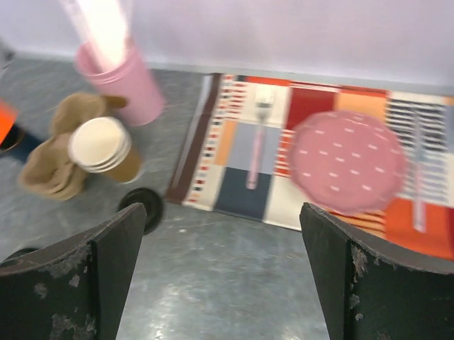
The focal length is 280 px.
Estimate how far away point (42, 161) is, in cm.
51.5
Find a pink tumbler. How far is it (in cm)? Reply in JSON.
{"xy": [128, 78], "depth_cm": 47.8}
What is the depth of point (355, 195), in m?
0.455
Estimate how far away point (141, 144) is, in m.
0.569
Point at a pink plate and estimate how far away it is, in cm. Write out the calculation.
Position in the image: (347, 161)
Edges: (290, 148), (404, 177)
Apparent size = √((404 - 290)² + (177 - 148)²) = 118 px
Actual size ≈ 19.0 cm
Distance = focal length · actual size / apparent size = 280 · 19.0 / 118 = 45.1 cm
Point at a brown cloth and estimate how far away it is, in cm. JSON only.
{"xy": [49, 166], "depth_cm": 52.5}
